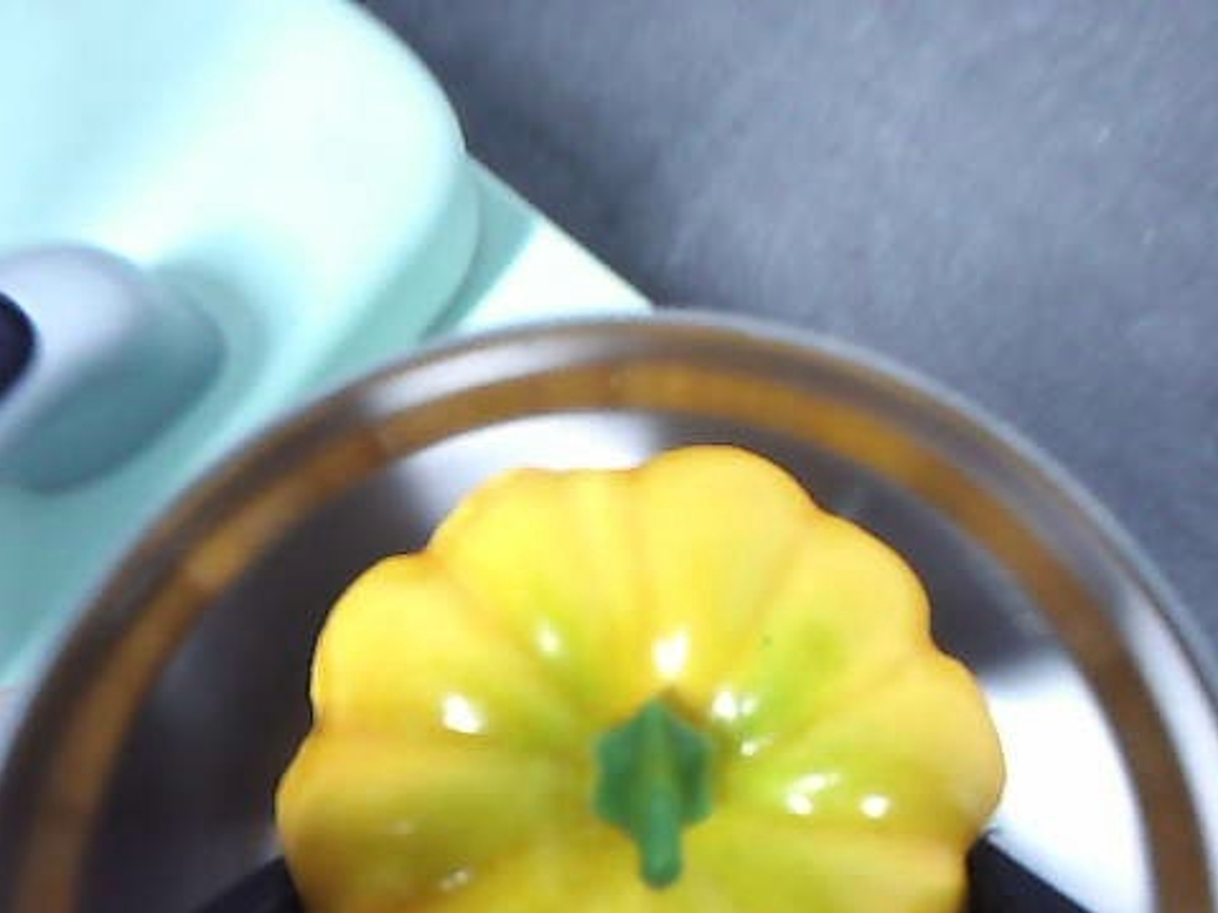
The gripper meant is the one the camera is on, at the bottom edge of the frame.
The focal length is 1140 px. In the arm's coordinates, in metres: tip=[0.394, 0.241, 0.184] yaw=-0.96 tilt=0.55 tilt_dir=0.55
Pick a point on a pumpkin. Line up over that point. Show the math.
Pumpkin: pixel (647, 815)
Spot straight below the gripper: (639, 882)
Error right in the image ~ -0.001 m
Error up in the image ~ 0.008 m
Image right, in the arm's axes = (cos(yaw), sin(yaw)) = (cos(-0.96), sin(-0.96)) = (0.574, -0.819)
Image up, in the arm's axes = (-sin(yaw), cos(yaw)) = (0.819, 0.574)
Move = error right * image right + error up * image up = -0.001 * (0.574, -0.819) + 0.008 * (0.819, 0.574) = (0.006, 0.005) m
Target = tip + move = (0.394, 0.241) + (0.006, 0.005) = (0.400, 0.246) m
Distance to move = sqrt(0.006**2 + 0.005**2) = 0.008 m
Lined up to begin with (within 0.02 m)? 0.008 < 0.02, so yes
